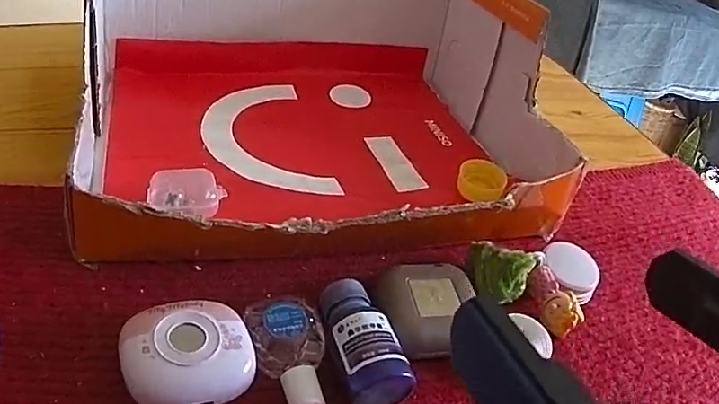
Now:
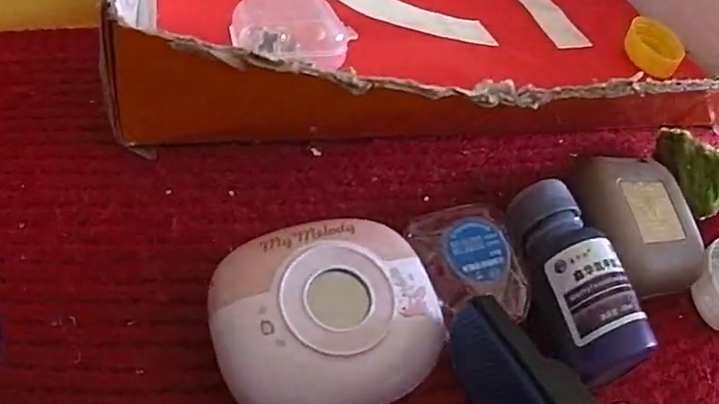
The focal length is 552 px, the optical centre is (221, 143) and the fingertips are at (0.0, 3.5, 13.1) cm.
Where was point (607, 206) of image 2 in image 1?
[396, 295]
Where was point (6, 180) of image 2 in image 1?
[5, 277]
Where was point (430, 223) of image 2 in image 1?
[260, 306]
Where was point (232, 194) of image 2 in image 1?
[142, 291]
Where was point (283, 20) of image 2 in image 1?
[182, 185]
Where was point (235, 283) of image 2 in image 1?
[131, 330]
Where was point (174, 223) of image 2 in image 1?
[106, 306]
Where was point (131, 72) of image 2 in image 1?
[82, 218]
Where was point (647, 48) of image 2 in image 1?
[474, 183]
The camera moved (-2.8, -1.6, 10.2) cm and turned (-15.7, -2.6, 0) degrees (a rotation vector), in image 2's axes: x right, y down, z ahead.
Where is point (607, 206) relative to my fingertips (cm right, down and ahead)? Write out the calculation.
Same point in image 1: (396, 295)
Lens distortion: too large to triangulate
Depth by eye ~ 13.6 cm
Right of the camera ~ 11.6 cm
Down from the camera ~ 1.9 cm
From the fingertips = (right, down, depth) - fingertips = (11.6, 1.9, 13.6) - (0.0, 3.5, 13.1) = (11.6, -1.6, 0.5) cm
Between the fingers? no
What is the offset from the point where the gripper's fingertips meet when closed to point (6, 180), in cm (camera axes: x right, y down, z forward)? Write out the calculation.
Same point in image 1: (5, 277)
Lens distortion: too large to triangulate
Depth by eye ~ 15.6 cm
Right of the camera ~ -6.4 cm
Down from the camera ~ 1.1 cm
From the fingertips = (right, down, depth) - fingertips = (-6.4, 1.1, 15.6) - (0.0, 3.5, 13.1) = (-6.4, -2.4, 2.5) cm
Between the fingers? no
